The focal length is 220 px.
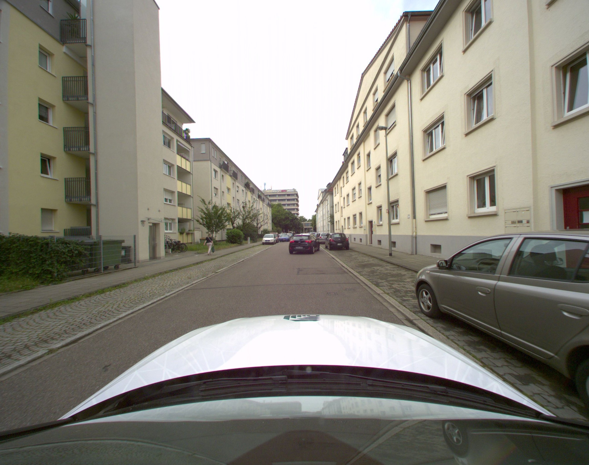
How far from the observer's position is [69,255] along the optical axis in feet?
24.7

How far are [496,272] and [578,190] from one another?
533cm

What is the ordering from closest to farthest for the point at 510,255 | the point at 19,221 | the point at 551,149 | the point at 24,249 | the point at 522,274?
the point at 522,274, the point at 510,255, the point at 551,149, the point at 24,249, the point at 19,221

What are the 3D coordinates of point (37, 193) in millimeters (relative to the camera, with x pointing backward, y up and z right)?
(-10930, 1836, -12930)

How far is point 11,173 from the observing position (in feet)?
32.5

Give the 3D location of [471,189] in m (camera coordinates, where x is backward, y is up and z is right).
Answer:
(-8.27, 1.56, 6.47)

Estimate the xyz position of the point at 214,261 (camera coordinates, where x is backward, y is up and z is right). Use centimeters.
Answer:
(-1328, -181, -510)

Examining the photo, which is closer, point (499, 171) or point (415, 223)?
point (499, 171)

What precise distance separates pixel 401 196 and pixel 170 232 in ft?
69.9

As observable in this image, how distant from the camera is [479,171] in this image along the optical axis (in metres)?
7.78

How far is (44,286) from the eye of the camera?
6.72 meters

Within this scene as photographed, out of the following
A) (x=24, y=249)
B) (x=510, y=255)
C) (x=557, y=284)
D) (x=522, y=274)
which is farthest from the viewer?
(x=24, y=249)

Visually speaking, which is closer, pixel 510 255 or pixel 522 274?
pixel 522 274

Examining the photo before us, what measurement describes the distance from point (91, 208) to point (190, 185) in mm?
11995

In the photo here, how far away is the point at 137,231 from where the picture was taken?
12.1m

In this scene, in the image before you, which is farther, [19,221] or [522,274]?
[19,221]

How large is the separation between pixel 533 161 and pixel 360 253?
9.75 m

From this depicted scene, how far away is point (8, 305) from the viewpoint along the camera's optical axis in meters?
4.92

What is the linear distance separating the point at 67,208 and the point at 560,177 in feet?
67.3

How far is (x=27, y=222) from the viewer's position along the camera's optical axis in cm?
1044

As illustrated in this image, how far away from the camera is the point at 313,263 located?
10.6m

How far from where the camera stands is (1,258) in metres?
6.91

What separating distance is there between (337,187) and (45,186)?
33860 millimetres
